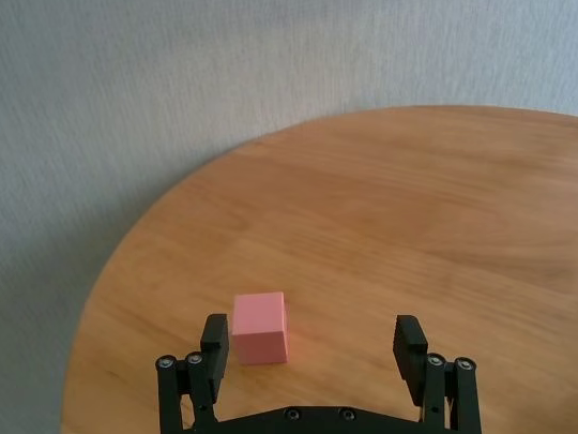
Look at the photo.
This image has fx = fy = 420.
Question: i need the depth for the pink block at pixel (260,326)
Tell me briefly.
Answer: Depth: 24.0cm.

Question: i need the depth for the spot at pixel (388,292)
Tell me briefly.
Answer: Depth: 29.5cm.

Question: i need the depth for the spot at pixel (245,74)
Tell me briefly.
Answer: Depth: 46.7cm.

